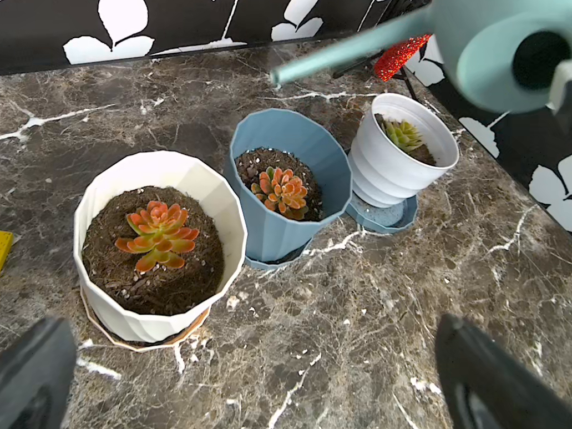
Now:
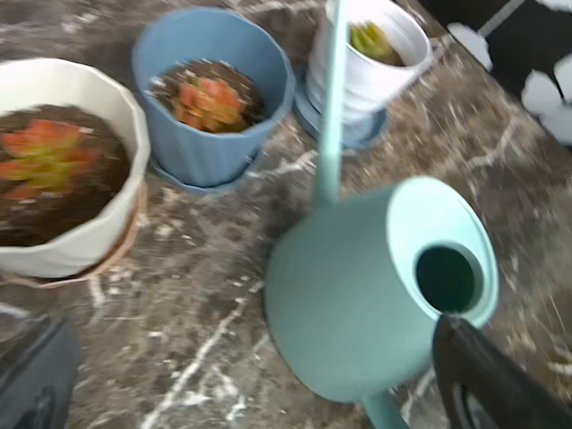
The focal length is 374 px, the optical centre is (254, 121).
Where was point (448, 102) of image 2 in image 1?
[467, 190]
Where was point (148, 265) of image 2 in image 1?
[222, 334]
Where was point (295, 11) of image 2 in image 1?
[329, 100]
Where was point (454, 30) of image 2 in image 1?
[466, 124]
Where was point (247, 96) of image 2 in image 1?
[307, 183]
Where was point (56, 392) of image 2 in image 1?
on the gripper
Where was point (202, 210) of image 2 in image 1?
[264, 283]
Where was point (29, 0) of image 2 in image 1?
[110, 84]
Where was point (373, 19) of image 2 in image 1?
[408, 119]
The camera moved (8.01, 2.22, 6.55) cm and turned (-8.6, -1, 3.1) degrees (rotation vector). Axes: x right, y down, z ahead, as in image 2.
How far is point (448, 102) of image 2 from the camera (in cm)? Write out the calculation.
In image 1: (467, 190)
Lens distortion: small
With the camera's turn undone = (467, 190) rotated by (8.6, 1, -3.1) degrees = (475, 122)
Shift in x = 475 − 448 = 27 px
Pixels from centre = 475 − 254 = 221 px
Depth = (focal length × move right − pixels from centre × move ahead) / shift = (374 × 8.01 − 221 × 6.55) / 27 = (2995.74 − 1447.55) / 27 = 1548.19 / 27 = 57.3 cm
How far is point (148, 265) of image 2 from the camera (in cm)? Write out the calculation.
In image 1: (222, 334)
Lens distortion: small, but non-square pixels can throw off triangulation
Estimated depth ≈ 34.1 cm
